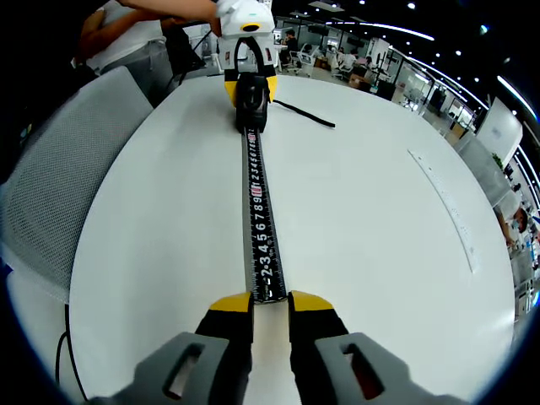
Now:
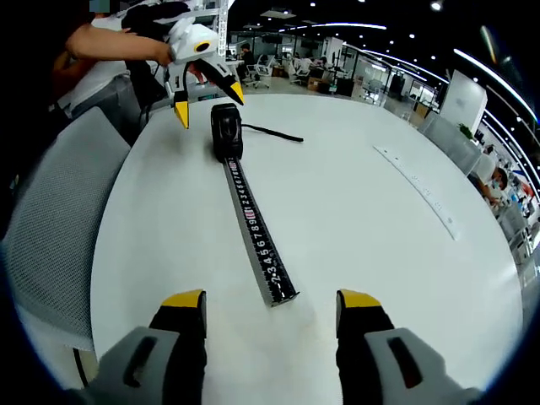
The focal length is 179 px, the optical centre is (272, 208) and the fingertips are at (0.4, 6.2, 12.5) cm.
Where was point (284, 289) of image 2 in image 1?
[274, 286]
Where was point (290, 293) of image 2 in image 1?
[280, 293]
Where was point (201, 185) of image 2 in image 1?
[215, 154]
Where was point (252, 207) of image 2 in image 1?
[261, 184]
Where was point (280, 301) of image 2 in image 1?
[264, 301]
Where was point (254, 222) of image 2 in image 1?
[259, 200]
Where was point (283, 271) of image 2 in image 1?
[277, 264]
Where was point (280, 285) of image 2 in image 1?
[270, 281]
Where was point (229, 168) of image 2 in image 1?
[246, 139]
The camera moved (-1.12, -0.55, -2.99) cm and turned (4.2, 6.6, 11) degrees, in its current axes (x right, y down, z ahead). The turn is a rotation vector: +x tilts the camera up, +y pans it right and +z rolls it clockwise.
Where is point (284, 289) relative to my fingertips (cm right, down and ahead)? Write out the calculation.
Same point in image 1: (274, 286)
Lens distortion: small
With the camera's turn undone = (274, 286) rotated by (-4.2, -6.6, -11) degrees = (270, 302)
Disparity in x = 270 - 284 = -14 px
Pixels from centre = 270 - 272 = -2 px
Depth = (focal length * move right - pixels from centre * move ahead) / disparity = (179 * (-1.12) - (-2) * (-2.99)) / (-14) = (-200.48 - 5.98) / (-14) = -206.46 / (-14) = 14.7 cm
Right of the camera: about 1.0 cm
Down from the camera: about 7.2 cm
From the fingertips = (right, down, depth) - fingertips = (1.0, 7.2, 14.7) - (0.4, 6.2, 12.5) = (0.6, 1.0, 2.2) cm
Between the fingers? no
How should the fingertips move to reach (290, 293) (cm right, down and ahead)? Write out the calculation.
Same point in image 1: (280, 293)
Lens distortion: small
With the camera's turn undone = (280, 293) rotated by (-4.2, -6.6, -11) degrees = (277, 308)
Disparity in y = 308 - 293 = 15 px
Pixels from centre = 308 - 208 = 100 px
Depth = (focal length * move down - pixels from centre * move ahead) / disparity = (179 * (-0.55) - 100 * (-2.99)) / 15 = (-98.45 - (-299)) / 15 = 200.55 / 15 = 13.4 cm
Right of the camera: about 1.4 cm
Down from the camera: about 7.0 cm
From the fingertips = (right, down, depth) - fingertips = (1.4, 7.0, 13.4) - (0.4, 6.2, 12.5) = (1.0, 0.8, 0.9) cm
Between the fingers? maybe
